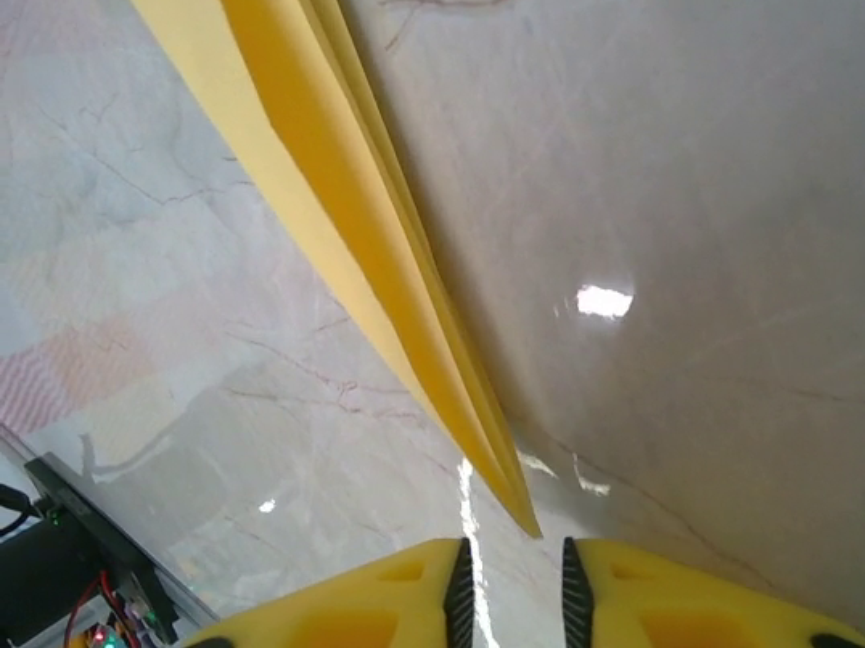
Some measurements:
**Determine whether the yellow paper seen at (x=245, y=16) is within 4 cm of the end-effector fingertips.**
Nope

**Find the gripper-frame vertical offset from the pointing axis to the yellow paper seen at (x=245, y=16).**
Up: 7.3 cm

